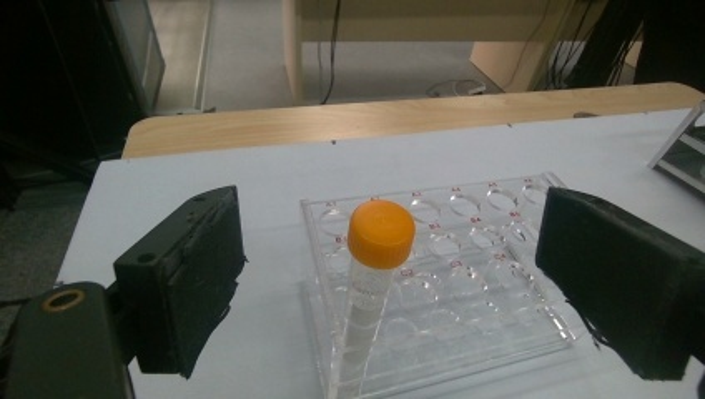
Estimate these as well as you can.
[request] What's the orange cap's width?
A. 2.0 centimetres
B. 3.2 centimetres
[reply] A
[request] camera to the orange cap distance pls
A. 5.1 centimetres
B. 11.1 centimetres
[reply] B
